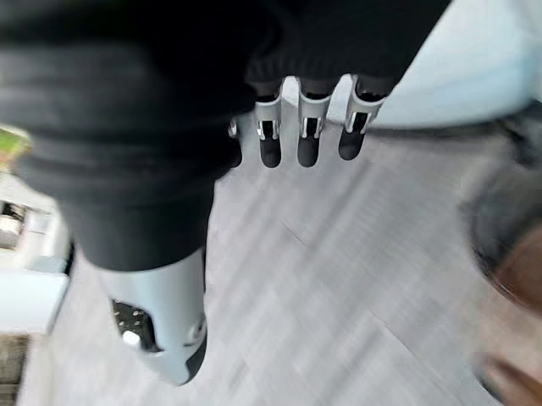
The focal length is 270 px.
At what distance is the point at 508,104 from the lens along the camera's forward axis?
382 mm

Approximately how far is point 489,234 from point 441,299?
0.153m

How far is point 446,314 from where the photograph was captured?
0.529m

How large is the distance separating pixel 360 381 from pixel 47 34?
738mm

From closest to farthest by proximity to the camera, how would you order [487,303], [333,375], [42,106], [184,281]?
[42,106], [184,281], [487,303], [333,375]

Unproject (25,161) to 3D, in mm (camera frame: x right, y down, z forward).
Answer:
(-41, -10, 47)

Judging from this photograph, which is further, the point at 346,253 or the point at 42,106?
the point at 346,253

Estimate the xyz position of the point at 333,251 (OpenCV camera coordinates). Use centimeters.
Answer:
(20.5, 10.0, 73.6)

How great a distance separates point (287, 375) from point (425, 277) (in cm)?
44.2

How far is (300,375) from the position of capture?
0.706 metres

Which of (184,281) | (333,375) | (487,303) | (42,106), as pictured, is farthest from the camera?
(333,375)

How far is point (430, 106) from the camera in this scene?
40.3 centimetres

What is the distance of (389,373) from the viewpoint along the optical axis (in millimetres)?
568

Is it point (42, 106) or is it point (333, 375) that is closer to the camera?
point (42, 106)

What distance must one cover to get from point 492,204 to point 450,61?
32.3 centimetres

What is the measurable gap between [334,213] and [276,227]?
214mm

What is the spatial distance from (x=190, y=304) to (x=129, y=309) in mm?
15

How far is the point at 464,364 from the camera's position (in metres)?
0.488

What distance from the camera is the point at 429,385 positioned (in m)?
0.516

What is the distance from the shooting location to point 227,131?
64 mm

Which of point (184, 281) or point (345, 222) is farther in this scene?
point (345, 222)

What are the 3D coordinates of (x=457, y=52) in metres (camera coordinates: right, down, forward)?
(0.241, -0.199, 0.323)

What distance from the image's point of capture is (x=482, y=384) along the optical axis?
46.3cm
